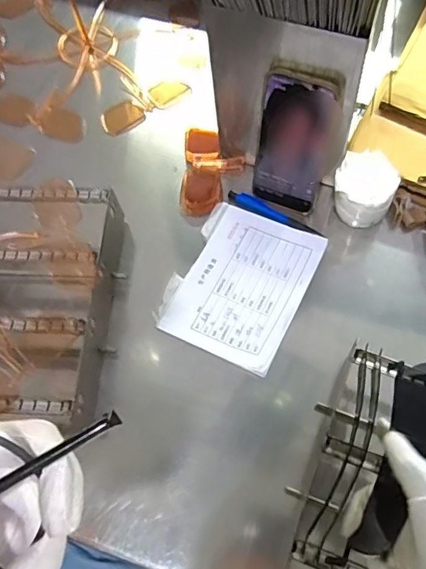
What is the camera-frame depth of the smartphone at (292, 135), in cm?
53.5
